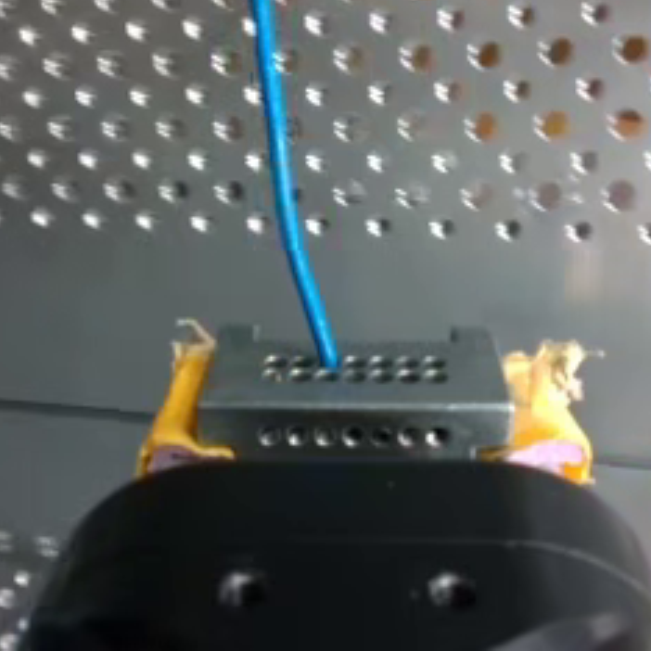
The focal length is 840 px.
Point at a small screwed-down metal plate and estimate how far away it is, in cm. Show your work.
Location: (413, 402)
Opposite edges: (204, 392), (507, 392)
Span in pixels = 507 − 204 = 303 px
Real span ≈ 4.1 cm
Distance = focal length × real span / span in pixels = 840 × 4.1 / 303 = 11.4 cm
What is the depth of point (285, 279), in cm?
28.0
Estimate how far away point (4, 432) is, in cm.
31.8
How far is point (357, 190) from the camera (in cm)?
28.4
